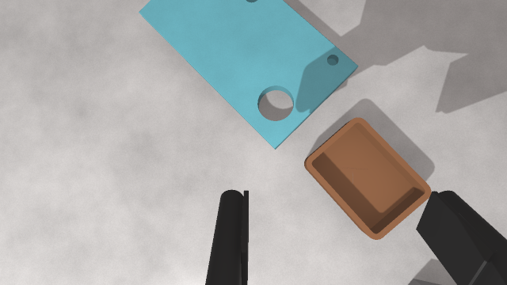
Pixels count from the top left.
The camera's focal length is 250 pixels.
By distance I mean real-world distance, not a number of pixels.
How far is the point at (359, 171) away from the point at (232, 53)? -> 13 centimeters
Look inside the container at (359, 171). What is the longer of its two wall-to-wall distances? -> 6 centimeters
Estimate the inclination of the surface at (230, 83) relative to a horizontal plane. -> 0°
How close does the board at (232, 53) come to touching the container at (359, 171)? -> 2 centimeters
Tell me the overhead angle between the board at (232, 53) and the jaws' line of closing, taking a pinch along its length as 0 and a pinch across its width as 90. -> 45°
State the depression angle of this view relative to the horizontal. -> 82°
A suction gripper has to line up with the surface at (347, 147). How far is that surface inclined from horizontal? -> 0°
